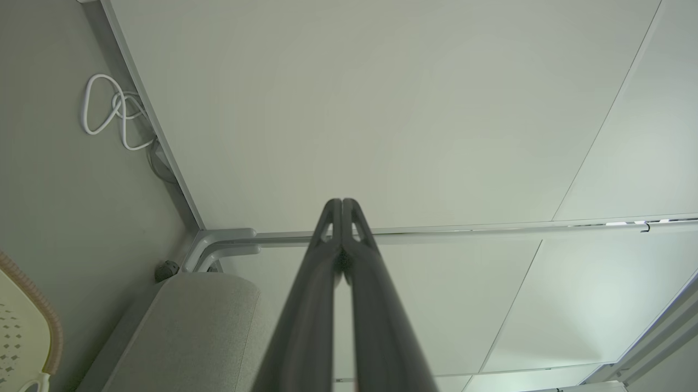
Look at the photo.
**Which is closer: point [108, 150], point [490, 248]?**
Pretty sure it's point [108, 150].

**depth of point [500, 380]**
Point [500, 380] sits about 1617 mm away.

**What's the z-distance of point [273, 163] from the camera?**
Depth: 747 mm.

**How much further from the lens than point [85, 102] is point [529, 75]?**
Point [529, 75] sits 86 mm further back.

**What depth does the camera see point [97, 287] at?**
It's 564 mm away.

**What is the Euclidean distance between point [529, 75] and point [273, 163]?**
Roughly 686 mm in a straight line.

